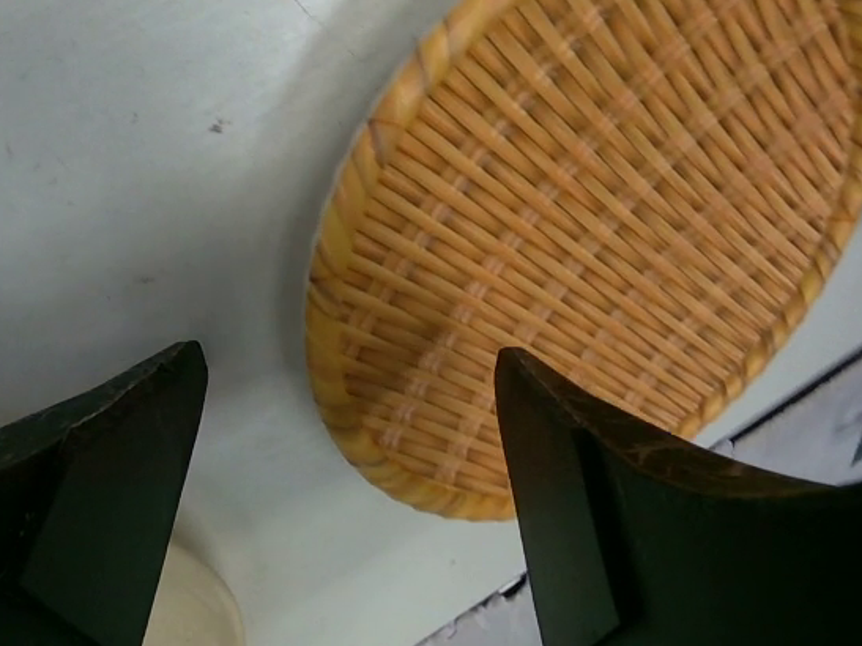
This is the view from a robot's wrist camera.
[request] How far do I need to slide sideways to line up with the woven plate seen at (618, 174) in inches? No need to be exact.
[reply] right: 3 in
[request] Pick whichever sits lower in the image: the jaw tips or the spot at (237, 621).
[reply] the spot at (237, 621)
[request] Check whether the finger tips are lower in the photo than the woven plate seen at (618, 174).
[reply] yes
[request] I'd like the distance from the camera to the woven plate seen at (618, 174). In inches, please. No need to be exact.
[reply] approximately 6 in
